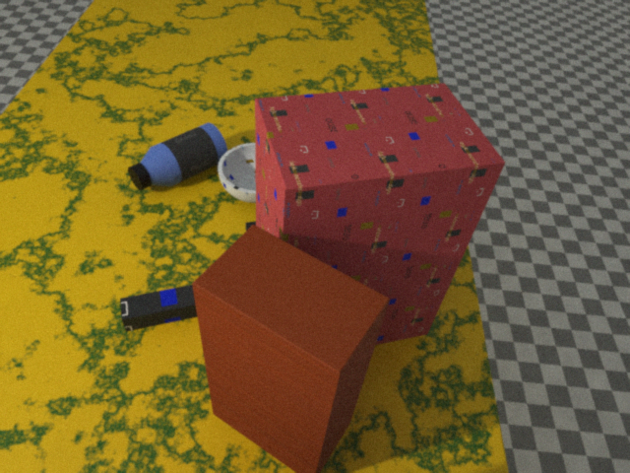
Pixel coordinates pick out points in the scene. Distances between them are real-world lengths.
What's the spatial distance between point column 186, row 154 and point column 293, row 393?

14.6 inches.

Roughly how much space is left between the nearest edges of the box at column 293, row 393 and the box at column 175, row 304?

2.9 inches.

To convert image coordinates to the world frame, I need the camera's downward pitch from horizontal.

48°.

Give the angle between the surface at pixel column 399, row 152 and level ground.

0°.

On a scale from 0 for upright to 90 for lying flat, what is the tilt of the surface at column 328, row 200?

0°.

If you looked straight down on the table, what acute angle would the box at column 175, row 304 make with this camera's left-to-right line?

17°.

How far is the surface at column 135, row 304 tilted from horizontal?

0°.

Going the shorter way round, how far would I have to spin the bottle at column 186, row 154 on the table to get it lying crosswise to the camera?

43°.

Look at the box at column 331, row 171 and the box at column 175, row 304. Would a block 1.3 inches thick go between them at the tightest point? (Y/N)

Y.

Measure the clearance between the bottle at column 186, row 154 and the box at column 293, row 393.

9.7 inches.

